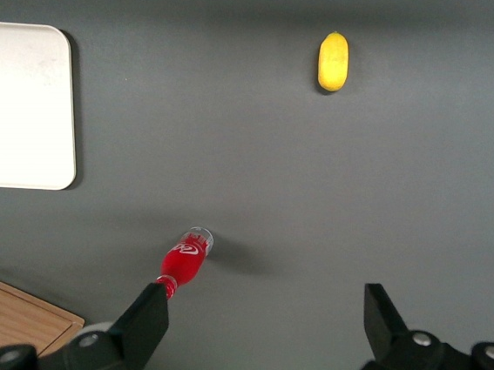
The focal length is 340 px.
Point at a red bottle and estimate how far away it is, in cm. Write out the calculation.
Location: (183, 261)
Endpoints: (171, 250), (196, 272)
Apparent size = sqrt((196 - 171)**2 + (272 - 250)**2) = 33 px
Actual size ~ 5.0 cm
Distance = focal length * actual size / apparent size = 340 * 5.0 / 33 = 51.5 cm
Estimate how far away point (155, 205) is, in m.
0.594
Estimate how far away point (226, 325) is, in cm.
63.2
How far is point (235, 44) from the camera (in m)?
0.553
